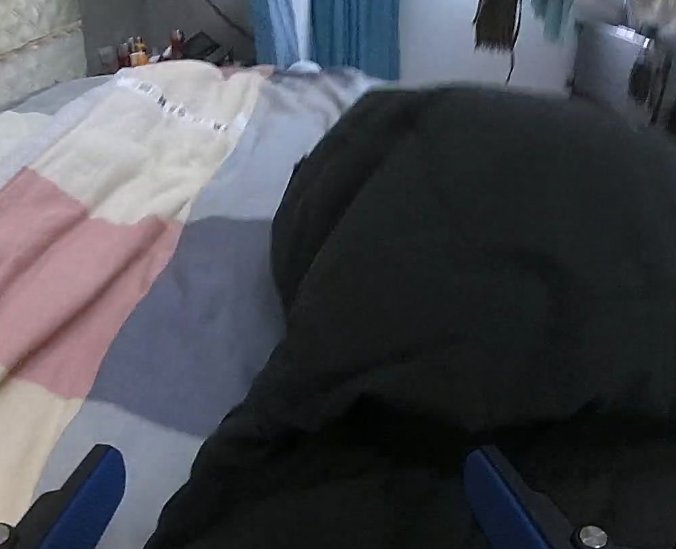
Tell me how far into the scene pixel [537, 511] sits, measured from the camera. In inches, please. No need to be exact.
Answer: 3
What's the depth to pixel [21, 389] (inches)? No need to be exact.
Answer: 7
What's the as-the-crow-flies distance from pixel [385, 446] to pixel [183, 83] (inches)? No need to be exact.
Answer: 21
